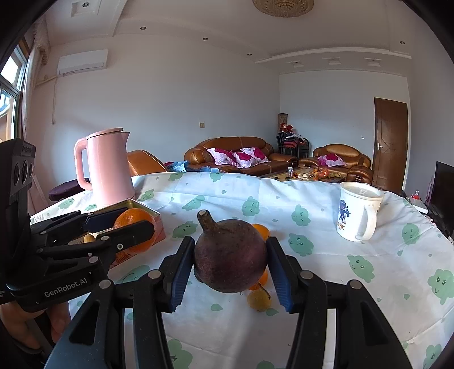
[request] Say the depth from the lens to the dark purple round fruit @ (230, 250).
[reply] 9.2 cm.
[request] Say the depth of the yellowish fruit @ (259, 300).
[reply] 16.0 cm.
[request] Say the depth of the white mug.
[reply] 23.7 cm.
